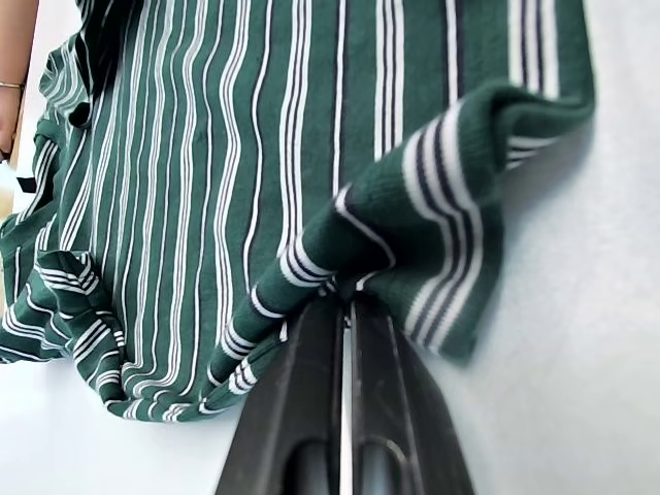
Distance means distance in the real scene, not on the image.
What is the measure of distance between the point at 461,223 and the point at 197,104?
170 millimetres

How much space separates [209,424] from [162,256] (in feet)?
0.32

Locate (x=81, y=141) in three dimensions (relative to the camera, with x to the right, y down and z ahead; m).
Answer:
(-0.264, -0.130, 0.322)

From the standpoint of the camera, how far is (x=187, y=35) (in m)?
0.19

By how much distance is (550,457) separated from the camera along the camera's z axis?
78mm

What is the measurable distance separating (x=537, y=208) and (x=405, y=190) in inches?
1.45

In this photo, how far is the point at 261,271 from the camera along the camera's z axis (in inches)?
4.89

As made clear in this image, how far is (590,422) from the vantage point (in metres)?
0.07

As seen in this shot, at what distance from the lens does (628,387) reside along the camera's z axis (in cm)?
7.1

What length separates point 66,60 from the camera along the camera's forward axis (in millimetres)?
322

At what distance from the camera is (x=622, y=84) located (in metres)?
0.07

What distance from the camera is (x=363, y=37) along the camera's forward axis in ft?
0.33

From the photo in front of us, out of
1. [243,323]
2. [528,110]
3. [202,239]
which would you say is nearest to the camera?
[528,110]

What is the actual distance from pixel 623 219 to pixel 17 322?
0.34 metres

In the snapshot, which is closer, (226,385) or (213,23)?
(226,385)

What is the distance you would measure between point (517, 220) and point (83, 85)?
0.41 m

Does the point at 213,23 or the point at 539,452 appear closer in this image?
the point at 539,452

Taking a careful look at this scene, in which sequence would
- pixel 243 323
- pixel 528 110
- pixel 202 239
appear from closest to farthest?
pixel 528 110 → pixel 243 323 → pixel 202 239

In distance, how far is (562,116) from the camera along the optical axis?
0.07 m

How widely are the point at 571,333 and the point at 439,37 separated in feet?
0.28

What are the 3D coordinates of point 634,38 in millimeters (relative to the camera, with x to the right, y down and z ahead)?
(71, -55, 72)

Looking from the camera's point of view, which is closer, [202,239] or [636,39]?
[636,39]

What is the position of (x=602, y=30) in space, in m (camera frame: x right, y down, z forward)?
(0.065, -0.058, 0.075)
